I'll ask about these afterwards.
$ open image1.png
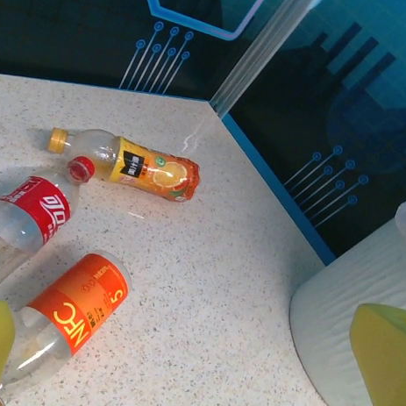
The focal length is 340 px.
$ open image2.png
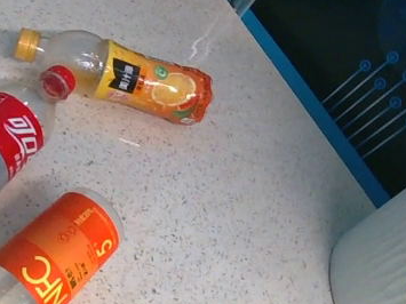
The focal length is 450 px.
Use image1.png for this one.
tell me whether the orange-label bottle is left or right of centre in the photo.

left

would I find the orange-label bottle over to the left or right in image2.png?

left

